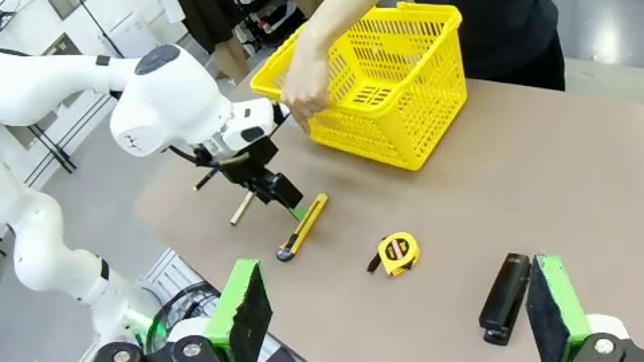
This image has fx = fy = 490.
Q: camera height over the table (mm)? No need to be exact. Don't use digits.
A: Six hundred millimetres
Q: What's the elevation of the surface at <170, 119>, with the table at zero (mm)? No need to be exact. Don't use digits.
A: Three hundred thirty-one millimetres
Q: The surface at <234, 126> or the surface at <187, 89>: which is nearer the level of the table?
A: The surface at <234, 126>
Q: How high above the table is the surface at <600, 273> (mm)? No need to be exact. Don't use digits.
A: Zero millimetres
